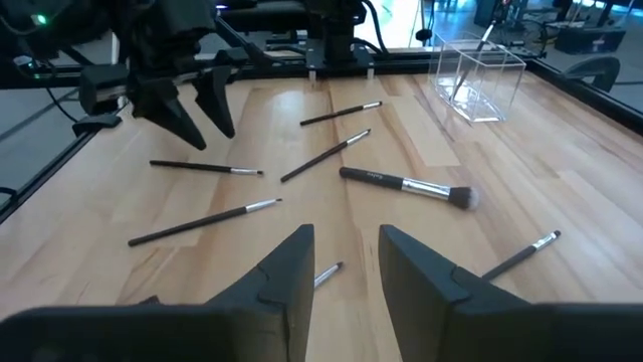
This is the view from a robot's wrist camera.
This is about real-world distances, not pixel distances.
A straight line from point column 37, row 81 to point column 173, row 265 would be 57.9 cm long.
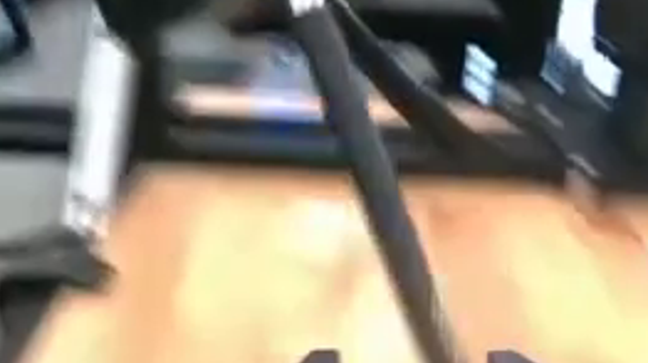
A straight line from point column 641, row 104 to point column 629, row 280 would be 16.1 cm long.
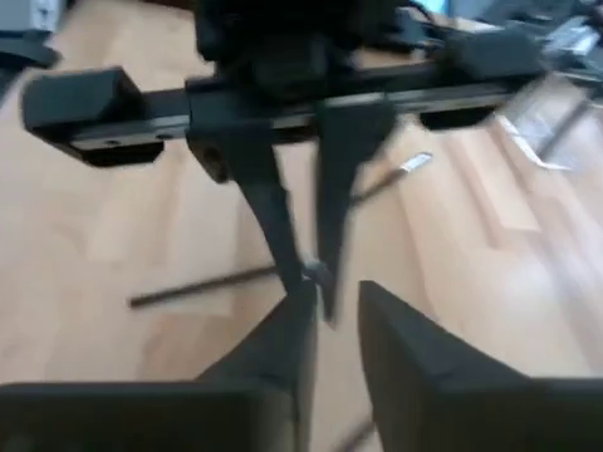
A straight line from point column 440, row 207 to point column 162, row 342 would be 25.4 cm long.
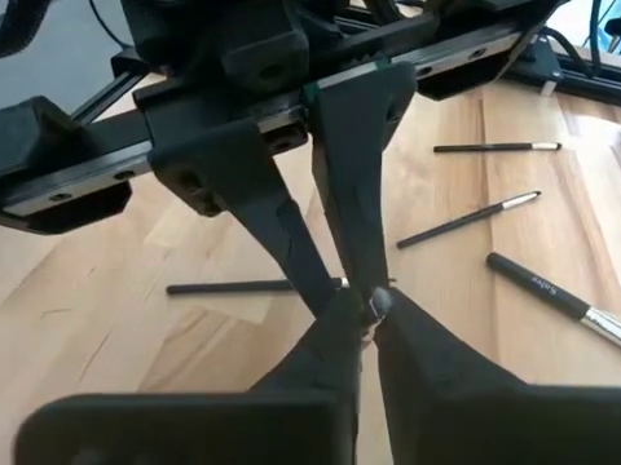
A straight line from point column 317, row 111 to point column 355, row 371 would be 7.5 cm long.
